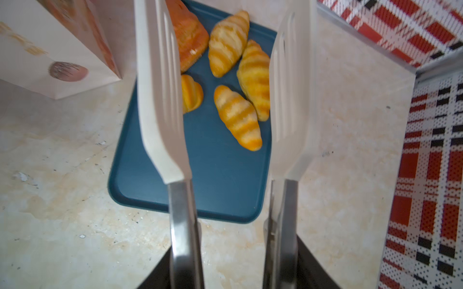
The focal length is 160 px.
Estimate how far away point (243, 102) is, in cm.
29.2
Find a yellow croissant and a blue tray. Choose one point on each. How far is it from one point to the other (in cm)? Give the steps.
Yellow croissant: pixel (229, 34), depth ≈ 29.0 cm
Blue tray: pixel (229, 169), depth ≈ 31.0 cm
Offset in the image plane ≈ 22.9 cm
Depth offset = 31.0 − 29.0 = 2.0 cm
Distance = √(offset in the image plane² + depth offset²) = √(22.9² + 2.0²) = 23.0 cm
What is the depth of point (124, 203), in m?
0.266
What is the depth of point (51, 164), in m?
0.261
